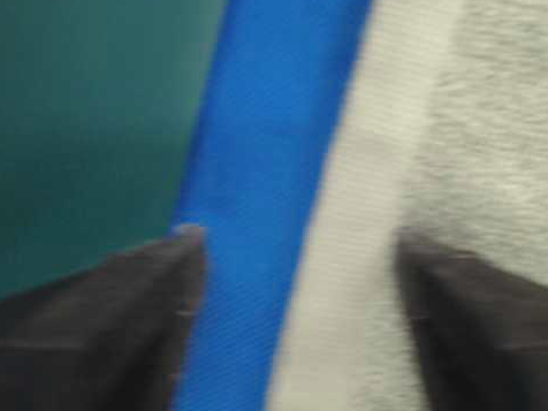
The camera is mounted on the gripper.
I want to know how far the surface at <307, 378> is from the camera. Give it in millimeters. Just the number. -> 150
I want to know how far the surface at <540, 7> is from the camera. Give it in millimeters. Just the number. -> 126
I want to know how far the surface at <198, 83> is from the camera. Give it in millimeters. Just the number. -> 145
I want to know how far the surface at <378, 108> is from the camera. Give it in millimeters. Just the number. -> 136
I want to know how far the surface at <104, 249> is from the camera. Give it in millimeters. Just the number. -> 158
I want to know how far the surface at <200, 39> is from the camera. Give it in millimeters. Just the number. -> 143
